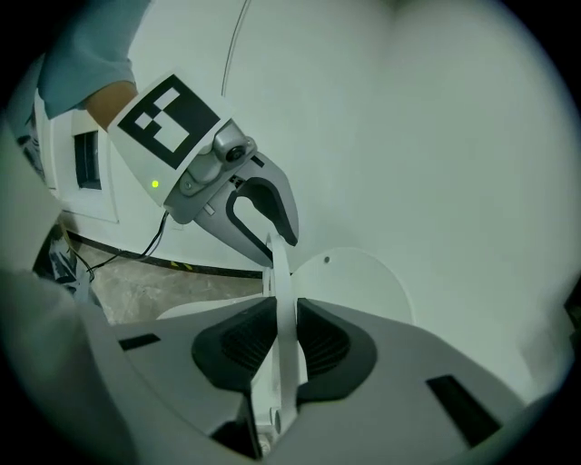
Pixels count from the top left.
Could you check if pixel (241, 261) is closer to the camera than 100 inches?
Answer:
yes
Please tell me whether pixel (292, 162) or pixel (234, 281) is farther from the camera.
Answer:
pixel (234, 281)
dist pixel (241, 261) to pixel (213, 284) (inches)?
Answer:
10
whether pixel (213, 284) is farther from the viewer than pixel (213, 171)
Answer:
yes
Tell me how far it is between pixel (234, 281) and pixel (343, 156). Give it in inches.
Answer:
44
Tell which is farther away: pixel (387, 243) or pixel (343, 156).
Answer:
pixel (343, 156)
How far do you reckon pixel (387, 243) is from pixel (292, 162) (inches)?
Answer:
24
